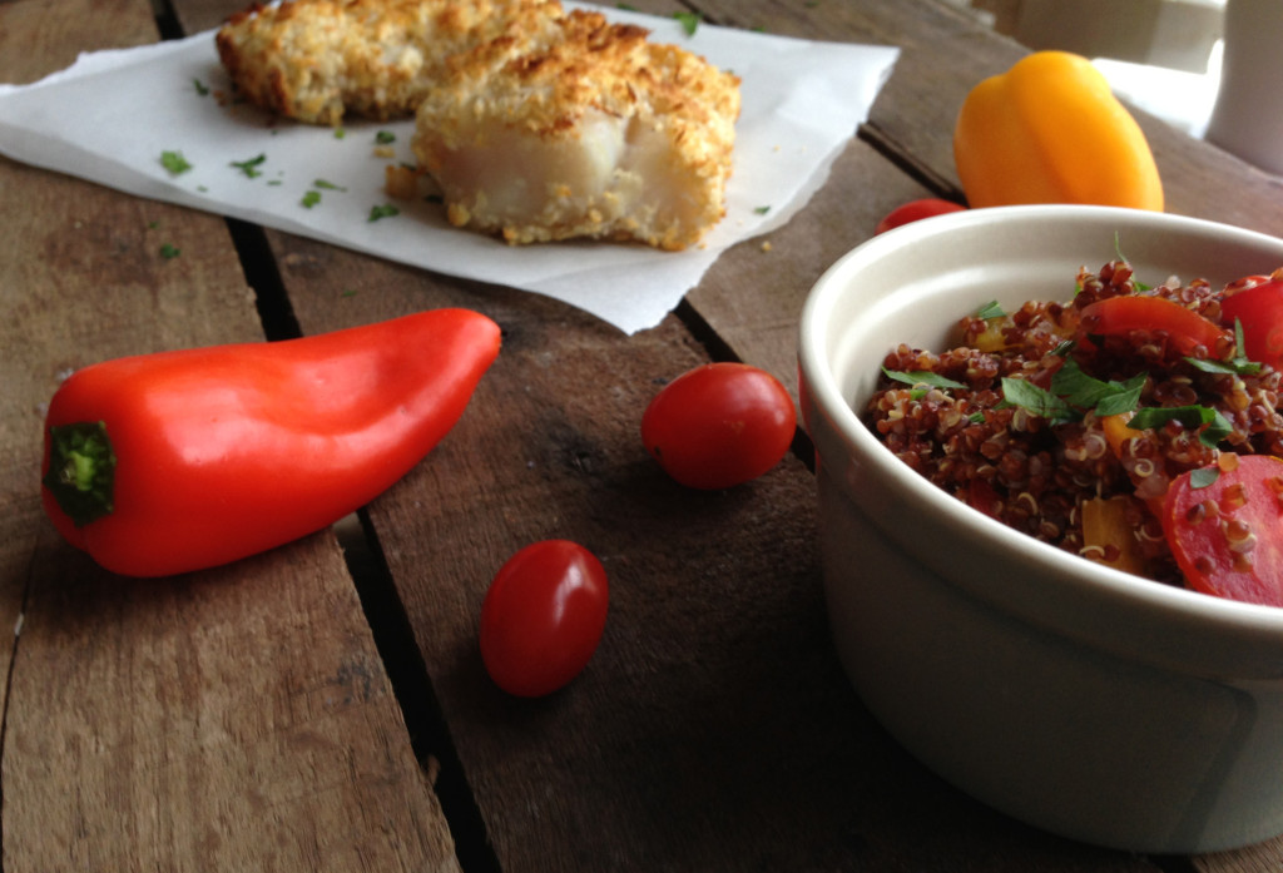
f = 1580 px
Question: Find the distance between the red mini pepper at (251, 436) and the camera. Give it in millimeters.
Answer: 278 millimeters.

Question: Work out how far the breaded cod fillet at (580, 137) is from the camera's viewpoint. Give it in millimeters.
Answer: 376 millimeters.

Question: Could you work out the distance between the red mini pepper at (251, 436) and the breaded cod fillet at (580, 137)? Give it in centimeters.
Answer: 13.3 centimeters.

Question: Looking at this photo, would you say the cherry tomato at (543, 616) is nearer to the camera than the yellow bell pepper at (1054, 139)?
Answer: Yes.

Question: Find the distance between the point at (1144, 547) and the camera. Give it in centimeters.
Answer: 22.4 centimeters.

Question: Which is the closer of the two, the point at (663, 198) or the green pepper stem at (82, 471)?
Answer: The green pepper stem at (82, 471).

